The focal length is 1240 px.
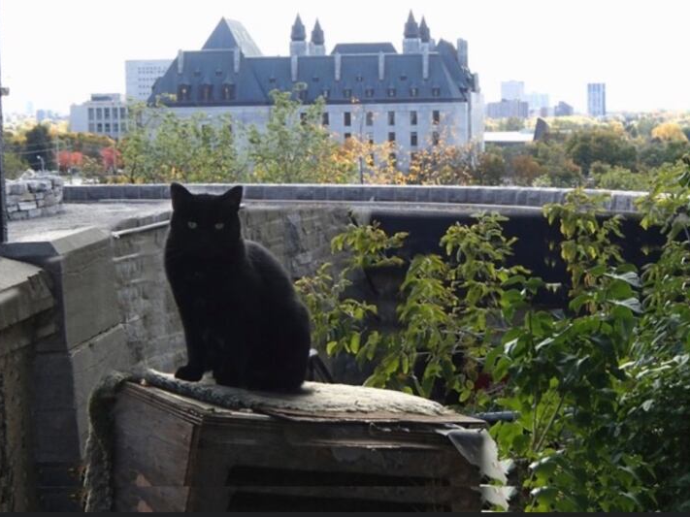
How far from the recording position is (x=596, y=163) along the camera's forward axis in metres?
12.7

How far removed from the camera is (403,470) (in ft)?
7.97

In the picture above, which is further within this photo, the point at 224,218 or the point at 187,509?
the point at 224,218

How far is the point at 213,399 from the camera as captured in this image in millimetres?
2572

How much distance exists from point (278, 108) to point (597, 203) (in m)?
8.16

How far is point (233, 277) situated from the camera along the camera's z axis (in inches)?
112

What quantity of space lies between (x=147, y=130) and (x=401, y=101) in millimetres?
9642

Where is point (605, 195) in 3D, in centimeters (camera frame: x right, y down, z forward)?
(102, -25, 484)

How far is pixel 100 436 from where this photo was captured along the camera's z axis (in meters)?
2.62

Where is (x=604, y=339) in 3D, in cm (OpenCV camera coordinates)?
(56, 17, 265)

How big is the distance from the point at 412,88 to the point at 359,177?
9.81 meters

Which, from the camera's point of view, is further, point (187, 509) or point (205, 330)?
point (205, 330)

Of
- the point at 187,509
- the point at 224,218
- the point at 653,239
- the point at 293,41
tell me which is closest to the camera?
the point at 187,509

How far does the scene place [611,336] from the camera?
8.85ft

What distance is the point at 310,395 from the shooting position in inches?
112

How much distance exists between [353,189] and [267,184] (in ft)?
2.10

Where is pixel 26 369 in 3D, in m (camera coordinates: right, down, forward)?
(-0.85, 0.30, 3.30)

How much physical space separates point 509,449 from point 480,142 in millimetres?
15366

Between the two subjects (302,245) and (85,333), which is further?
(302,245)

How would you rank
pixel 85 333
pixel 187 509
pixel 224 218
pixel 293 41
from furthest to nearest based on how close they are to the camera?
pixel 293 41
pixel 85 333
pixel 224 218
pixel 187 509

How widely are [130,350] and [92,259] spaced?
60.8 inches

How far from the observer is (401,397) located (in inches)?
111

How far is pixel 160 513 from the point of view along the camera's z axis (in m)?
2.38
